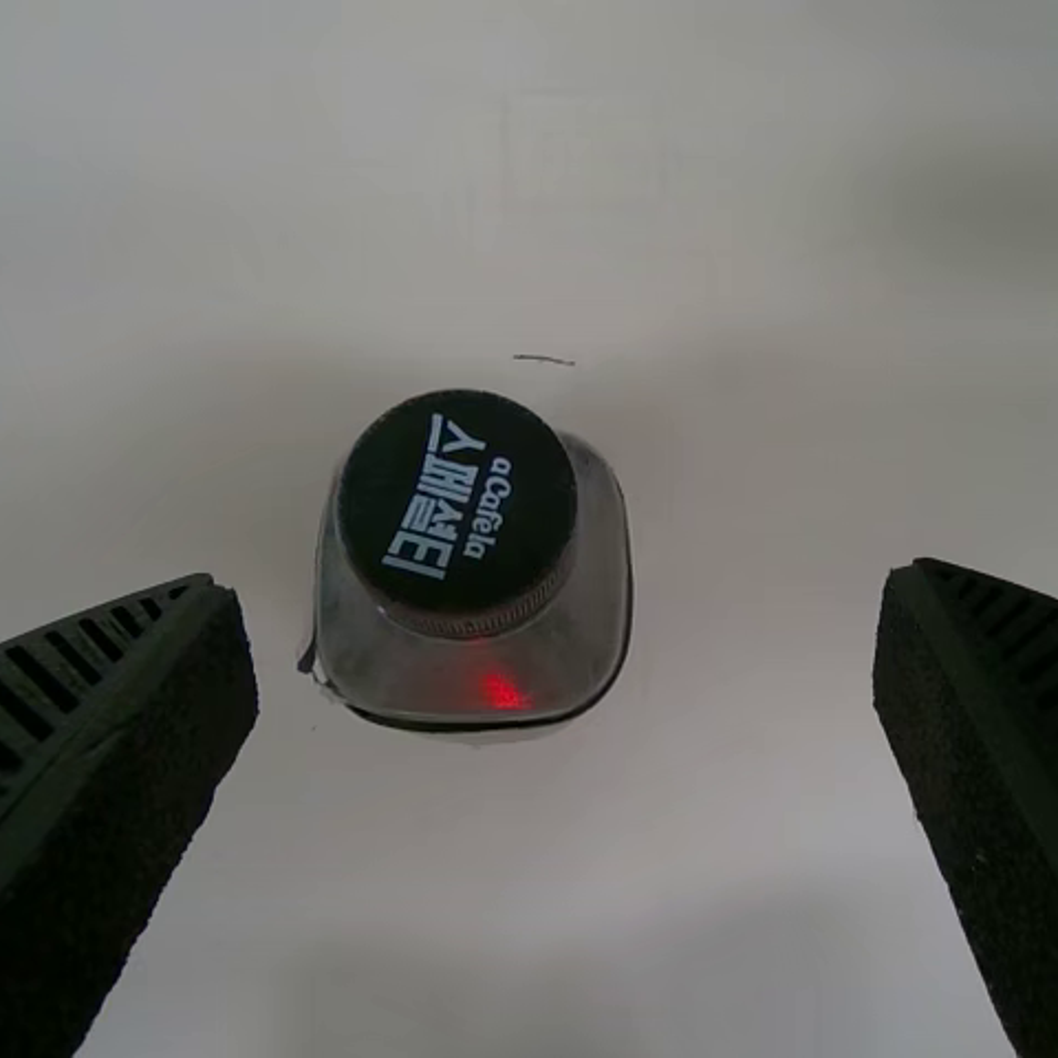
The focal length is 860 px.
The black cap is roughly 1.5 in across.
